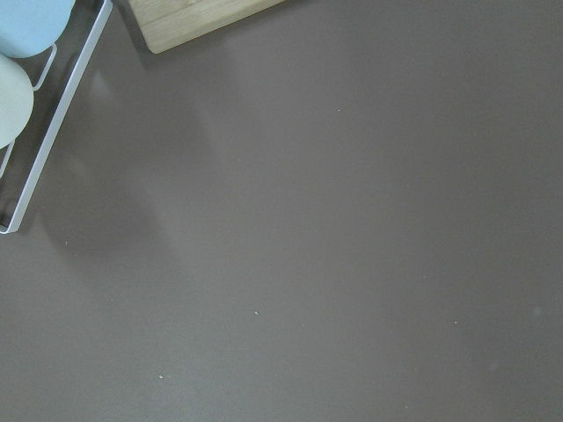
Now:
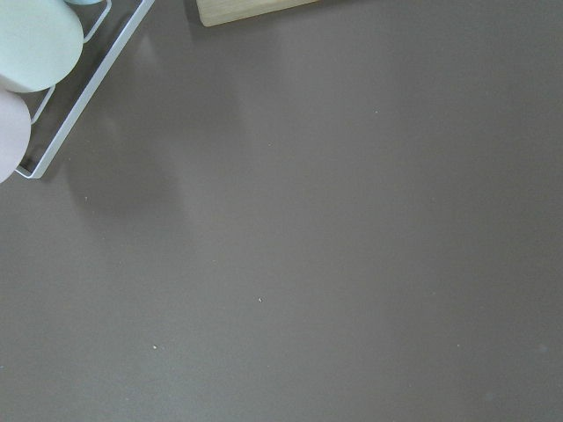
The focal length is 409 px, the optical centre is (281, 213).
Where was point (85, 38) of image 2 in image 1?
[35, 87]
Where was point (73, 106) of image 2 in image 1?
[37, 155]
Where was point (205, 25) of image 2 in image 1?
[154, 52]
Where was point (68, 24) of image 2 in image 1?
[14, 80]
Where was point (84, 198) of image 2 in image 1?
[65, 243]
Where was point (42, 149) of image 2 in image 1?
[14, 202]
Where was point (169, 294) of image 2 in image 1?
[166, 322]
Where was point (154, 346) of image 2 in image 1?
[160, 376]
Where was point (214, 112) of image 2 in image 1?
[178, 137]
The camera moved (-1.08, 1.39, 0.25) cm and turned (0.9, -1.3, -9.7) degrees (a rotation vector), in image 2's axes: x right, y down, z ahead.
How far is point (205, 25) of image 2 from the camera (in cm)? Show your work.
In image 1: (154, 52)
Lens distortion: small
Without the rotation = (154, 52) rotated by (-0.9, 1.3, 9.7) degrees = (193, 42)
Shift in y = 42 - 25 = 17 px
Pixels from centre = 42 - 213 = -171 px
Depth = (focal length · move down - pixels from centre · move ahead) / shift = (409 · 1.39 - (-171) · 0.25) / 17 = (568.51 - (-42.75)) / 17 = 611.26 / 17 = 36.0 cm
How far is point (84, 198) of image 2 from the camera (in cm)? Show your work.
In image 1: (65, 243)
Lens distortion: small
Without the rotation = (65, 243) rotated by (-0.9, 1.3, 9.7) degrees = (74, 213)
Shift in y = 213 - 198 = 15 px
Pixels from centre = 213 - 213 = 0 px
Depth = (focal length · move down - pixels from centre · move ahead) / shift = (409 · 1.39 - 0 · 0.25) / 15 = (568.51 - 0) / 15 = 568.51 / 15 = 37.9 cm
